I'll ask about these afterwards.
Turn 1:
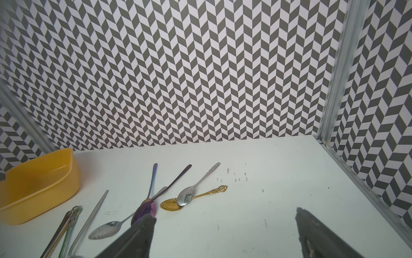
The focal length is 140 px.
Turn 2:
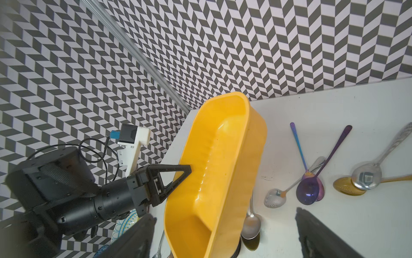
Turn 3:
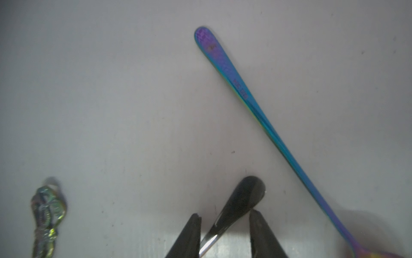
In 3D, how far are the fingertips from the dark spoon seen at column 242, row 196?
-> 0.9 in
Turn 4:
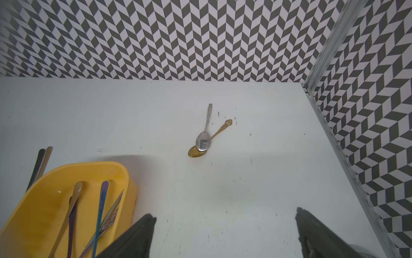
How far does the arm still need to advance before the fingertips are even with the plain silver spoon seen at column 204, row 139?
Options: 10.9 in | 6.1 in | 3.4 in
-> 10.9 in
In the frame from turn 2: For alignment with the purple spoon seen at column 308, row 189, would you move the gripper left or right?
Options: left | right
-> right
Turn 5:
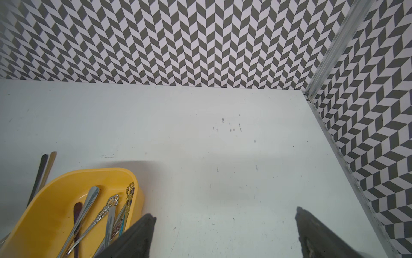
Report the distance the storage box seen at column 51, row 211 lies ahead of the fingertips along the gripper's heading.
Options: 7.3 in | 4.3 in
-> 4.3 in
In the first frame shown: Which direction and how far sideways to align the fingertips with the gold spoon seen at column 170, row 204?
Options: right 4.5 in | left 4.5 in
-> left 4.5 in
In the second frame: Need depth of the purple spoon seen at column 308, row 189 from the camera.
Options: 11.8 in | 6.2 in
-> 11.8 in
